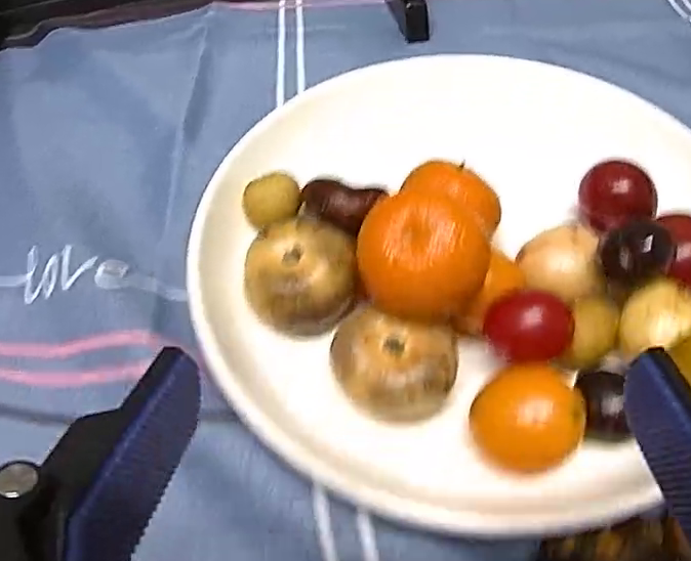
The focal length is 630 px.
In this photo, of the spot at pixel x=674, y=93 and the spot at pixel x=230, y=343, the one closer to the camera is the spot at pixel x=230, y=343.
In this photo, of the spot at pixel x=102, y=512 and the spot at pixel x=335, y=456, the one closer to the camera is the spot at pixel x=102, y=512.
In this photo, of the spot at pixel x=652, y=330 and the spot at pixel x=311, y=232, the one closer to the camera is the spot at pixel x=652, y=330.
From the viewpoint of this photo, the spot at pixel x=1, y=304 is 11 inches away.
